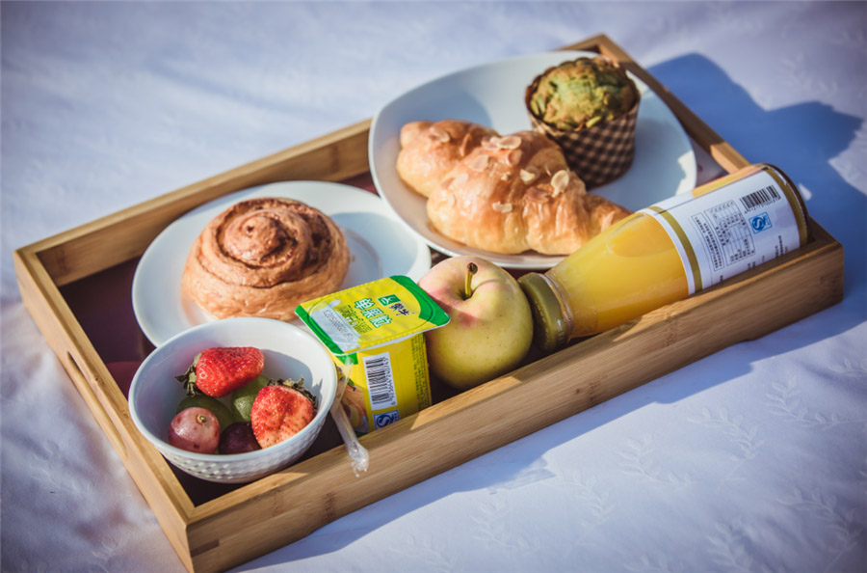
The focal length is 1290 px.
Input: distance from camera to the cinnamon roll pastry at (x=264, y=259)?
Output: 82.4 cm
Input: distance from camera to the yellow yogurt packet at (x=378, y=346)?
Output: 71.2 cm
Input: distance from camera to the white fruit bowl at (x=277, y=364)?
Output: 76.2 cm
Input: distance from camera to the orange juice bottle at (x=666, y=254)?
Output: 78.3 cm
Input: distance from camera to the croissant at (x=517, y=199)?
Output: 85.5 cm
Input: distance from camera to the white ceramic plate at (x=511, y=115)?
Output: 98.4 cm
